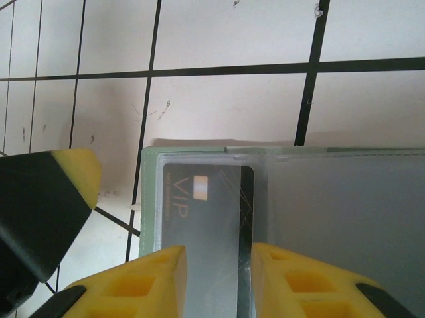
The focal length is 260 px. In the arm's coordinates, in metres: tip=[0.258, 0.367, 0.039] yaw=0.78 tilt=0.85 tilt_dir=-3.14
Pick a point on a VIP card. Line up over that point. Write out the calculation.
VIP card: at (199, 206)
Going straight down, the gripper lands at: (250, 246)
Error right in the image ~ -0.026 m
Error up in the image ~ 0.016 m
Image right, in the arm's axes = (cos(yaw), sin(yaw)) = (cos(0.78), sin(0.78)) = (0.711, 0.703)
Image up, in the arm's axes = (-sin(yaw), cos(yaw)) = (-0.703, 0.711)
Move = error right * image right + error up * image up = -0.026 * (0.711, 0.703) + 0.016 * (-0.703, 0.711) = (-0.030, -0.007) m
New position = tip + move = (0.258, 0.367) + (-0.030, -0.007) = (0.228, 0.360) m
Distance to move = sqrt((-0.030)**2 + (-0.007)**2) = 0.031 m
Already lined up (within 0.02 m)? 0.031 >= 0.02, so no
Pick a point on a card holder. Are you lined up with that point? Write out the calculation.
Card holder: at (150, 198)
Going straight down, the gripper lands at: (250, 246)
Error right in the image ~ -0.067 m
Error up in the image ~ 0.018 m
Image right, in the arm's axes = (cos(yaw), sin(yaw)) = (cos(0.78), sin(0.78)) = (0.711, 0.703)
Image up, in the arm's axes = (-sin(yaw), cos(yaw)) = (-0.703, 0.711)
Move = error right * image right + error up * image up = -0.067 * (0.711, 0.703) + 0.018 * (-0.703, 0.711) = (-0.060, -0.034) m
New position = tip + move = (0.258, 0.367) + (-0.060, -0.034) = (0.198, 0.333) m
Distance to move = sqrt((-0.060)**2 + (-0.034)**2) = 0.069 m
Lined up (within 0.02 m)? 0.069 >= 0.02, so no
